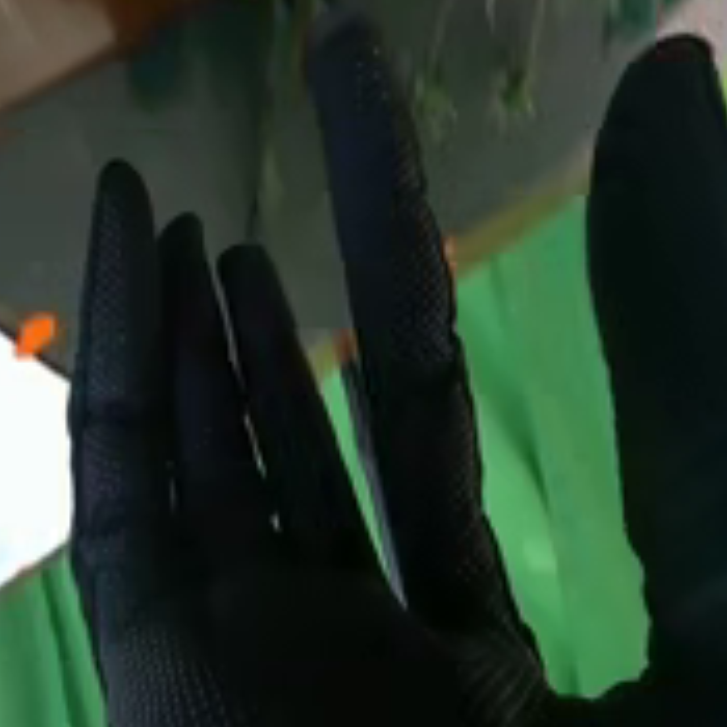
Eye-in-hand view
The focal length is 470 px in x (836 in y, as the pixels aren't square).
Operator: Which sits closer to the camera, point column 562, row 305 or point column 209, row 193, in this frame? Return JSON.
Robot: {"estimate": "point column 209, row 193"}
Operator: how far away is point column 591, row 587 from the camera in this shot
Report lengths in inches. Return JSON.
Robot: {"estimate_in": 56.4}
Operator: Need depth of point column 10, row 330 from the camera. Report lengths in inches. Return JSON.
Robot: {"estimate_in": 7.3}
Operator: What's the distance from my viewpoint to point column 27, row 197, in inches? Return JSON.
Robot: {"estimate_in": 5.7}
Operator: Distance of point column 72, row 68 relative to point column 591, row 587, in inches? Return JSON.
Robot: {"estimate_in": 61.4}
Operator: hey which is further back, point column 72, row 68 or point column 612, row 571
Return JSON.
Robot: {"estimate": "point column 612, row 571"}
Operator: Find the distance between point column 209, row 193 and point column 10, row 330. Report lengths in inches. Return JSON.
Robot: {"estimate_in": 3.5}
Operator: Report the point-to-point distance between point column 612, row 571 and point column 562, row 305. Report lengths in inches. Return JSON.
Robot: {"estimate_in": 18.5}
